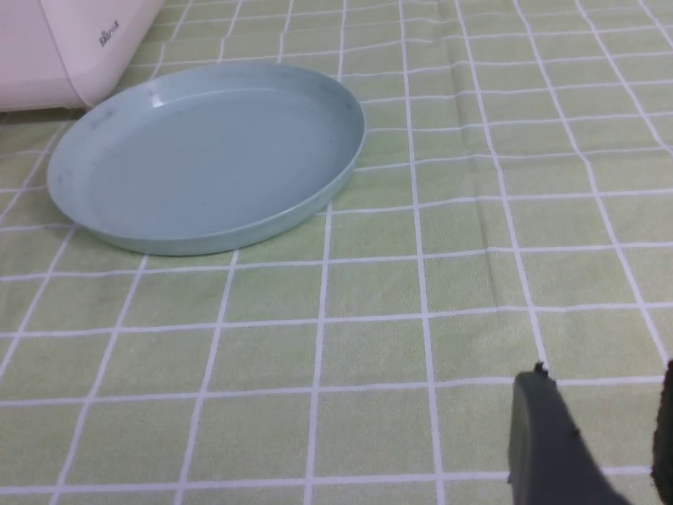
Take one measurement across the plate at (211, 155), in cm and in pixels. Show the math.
True size: about 18.4 cm
Opposite edges: (50, 196), (365, 123)
Apparent size = sqrt((365 - 50)^2 + (196 - 123)^2) = 323 px
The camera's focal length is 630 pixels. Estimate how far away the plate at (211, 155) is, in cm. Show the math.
Depth = focal length * true size / apparent size = 630 * 18.4 / 323 = 35.9 cm
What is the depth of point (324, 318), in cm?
29.3
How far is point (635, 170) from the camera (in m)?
0.351
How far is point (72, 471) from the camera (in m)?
0.247
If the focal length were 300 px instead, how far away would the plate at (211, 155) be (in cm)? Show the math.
Depth = focal length * true size / apparent size = 300 * 18.4 / 323 = 17.1 cm
